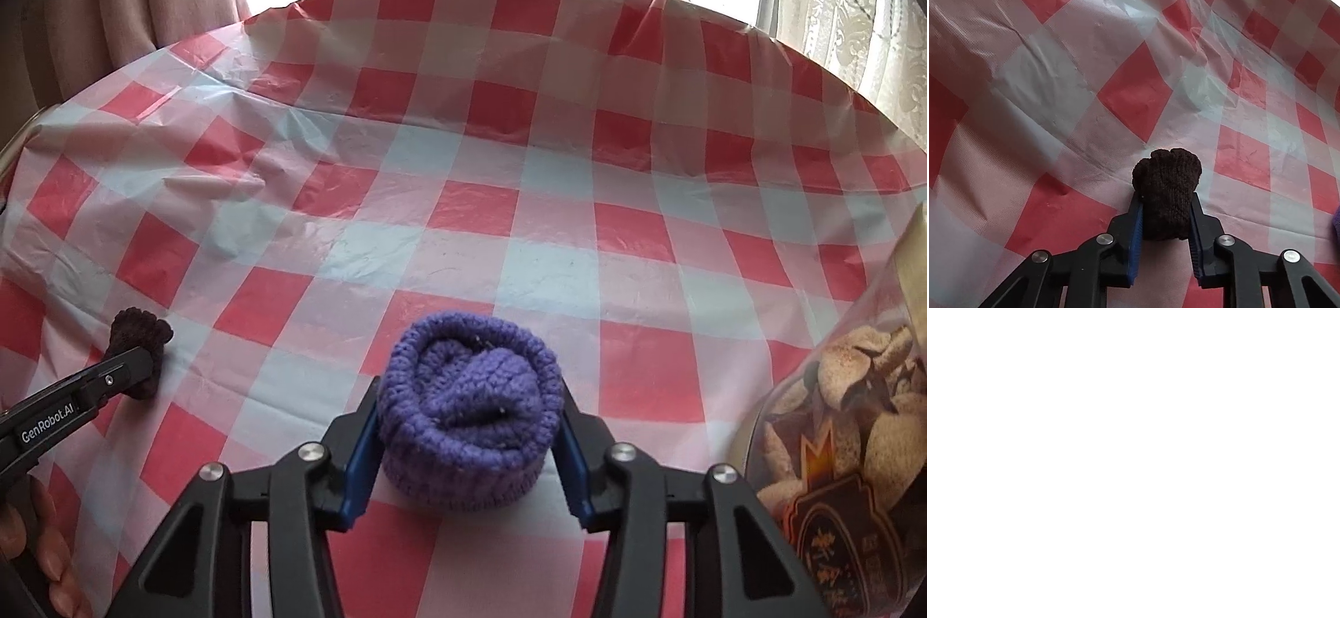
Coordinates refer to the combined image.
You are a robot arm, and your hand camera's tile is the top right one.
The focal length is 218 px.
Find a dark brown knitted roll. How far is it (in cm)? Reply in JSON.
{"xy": [1165, 191], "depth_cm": 10.9}
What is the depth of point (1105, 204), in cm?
13.1
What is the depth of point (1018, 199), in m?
0.10
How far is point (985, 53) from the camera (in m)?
0.06
